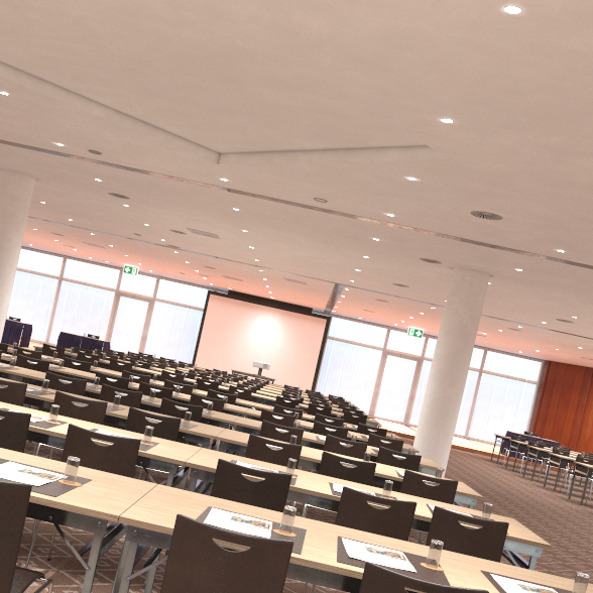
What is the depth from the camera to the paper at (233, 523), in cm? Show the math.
Edge pixels: (206, 515), (272, 531)
Real size parallel to the image plane ≈ 29.4 cm
Size in the image = √((272 − 206)² + (531 − 515)²) = 68 px
Focal length ≈ 890 px
Depth = focal length × real size ÷ size in the image = 890 × 29.4 ÷ 68 = 384.8 cm
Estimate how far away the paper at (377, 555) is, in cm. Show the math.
Edge pixels: (343, 547), (412, 564)
Real size parallel to the image plane ≈ 30.6 cm
Size in the image = √((412 − 343)² + (564 − 547)²) = 71 px
Depth = focal length × real size ÷ size in the image = 890 × 30.6 ÷ 71 = 383.6 cm
